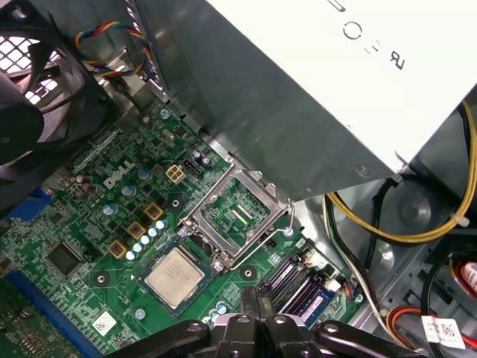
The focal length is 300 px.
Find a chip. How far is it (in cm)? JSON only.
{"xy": [62, 256], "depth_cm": 21.0}
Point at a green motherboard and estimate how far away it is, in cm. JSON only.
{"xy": [136, 182], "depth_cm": 22.3}
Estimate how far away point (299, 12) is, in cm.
9.4
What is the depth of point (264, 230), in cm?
22.4
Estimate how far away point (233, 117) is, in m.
0.165
